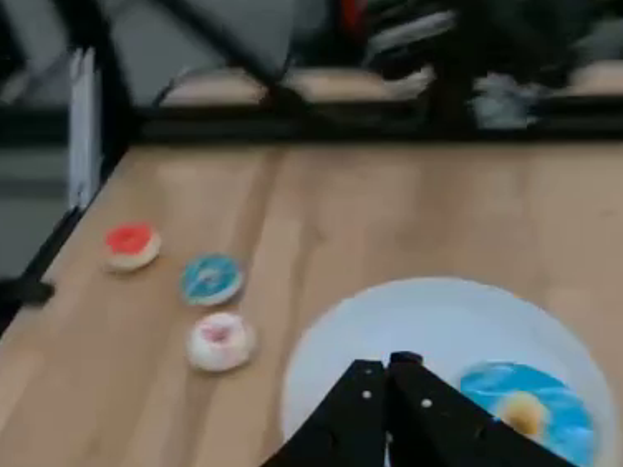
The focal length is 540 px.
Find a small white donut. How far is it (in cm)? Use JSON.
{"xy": [222, 335], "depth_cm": 39.9}
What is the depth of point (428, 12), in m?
0.315
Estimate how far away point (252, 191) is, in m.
0.556
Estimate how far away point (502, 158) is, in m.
0.565
